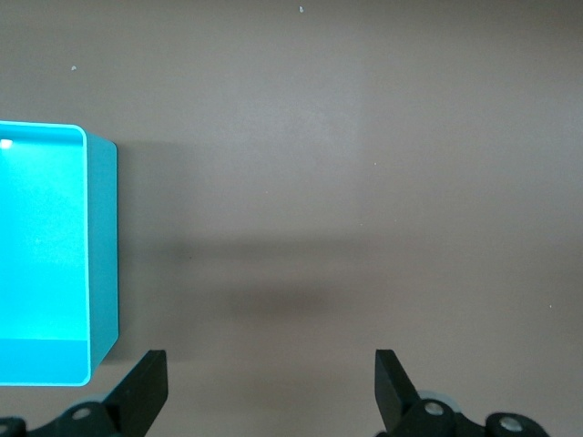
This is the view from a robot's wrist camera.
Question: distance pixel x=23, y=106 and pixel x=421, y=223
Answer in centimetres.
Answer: 59.2 centimetres

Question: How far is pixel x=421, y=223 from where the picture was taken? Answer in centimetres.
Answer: 53.7 centimetres

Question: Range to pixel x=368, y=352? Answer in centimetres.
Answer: 56.6 centimetres

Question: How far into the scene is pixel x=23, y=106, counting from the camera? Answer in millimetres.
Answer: 483 millimetres

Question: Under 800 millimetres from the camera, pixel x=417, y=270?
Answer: Yes

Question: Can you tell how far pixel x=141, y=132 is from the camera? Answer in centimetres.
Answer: 49.6 centimetres

